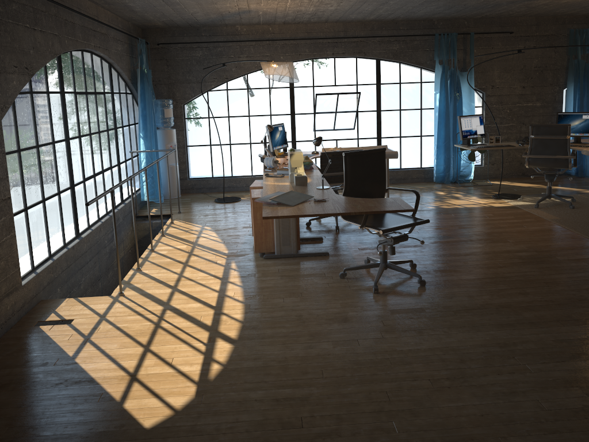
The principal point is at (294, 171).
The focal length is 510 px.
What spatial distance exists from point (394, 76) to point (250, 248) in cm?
1567

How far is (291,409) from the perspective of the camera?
2.42m

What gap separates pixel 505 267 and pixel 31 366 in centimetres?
351

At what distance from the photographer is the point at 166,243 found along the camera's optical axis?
17.3 ft

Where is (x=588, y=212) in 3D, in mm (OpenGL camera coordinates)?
(3381, -465, -5847)

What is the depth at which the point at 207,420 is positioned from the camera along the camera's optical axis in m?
2.36

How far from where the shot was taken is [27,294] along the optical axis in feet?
12.0

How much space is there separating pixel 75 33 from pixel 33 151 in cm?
2727

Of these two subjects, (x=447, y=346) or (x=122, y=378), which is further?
(x=447, y=346)

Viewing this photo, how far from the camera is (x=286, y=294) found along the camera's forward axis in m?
3.80

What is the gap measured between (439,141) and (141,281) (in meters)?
5.27

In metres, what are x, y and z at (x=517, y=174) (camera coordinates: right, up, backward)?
(3.61, -0.04, -8.20)

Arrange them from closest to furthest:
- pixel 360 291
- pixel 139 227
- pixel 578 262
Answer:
pixel 360 291
pixel 578 262
pixel 139 227

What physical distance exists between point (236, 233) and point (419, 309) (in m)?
2.57

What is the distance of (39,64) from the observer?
4037mm

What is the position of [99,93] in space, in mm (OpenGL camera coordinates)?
(-2168, 869, -5653)

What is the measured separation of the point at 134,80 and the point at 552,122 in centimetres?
644

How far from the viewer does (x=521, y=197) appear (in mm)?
6498

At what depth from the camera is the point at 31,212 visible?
17463 mm

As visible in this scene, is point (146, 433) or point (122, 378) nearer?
point (146, 433)

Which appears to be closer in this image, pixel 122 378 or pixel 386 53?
pixel 122 378

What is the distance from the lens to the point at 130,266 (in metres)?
6.35

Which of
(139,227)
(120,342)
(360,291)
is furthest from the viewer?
(139,227)
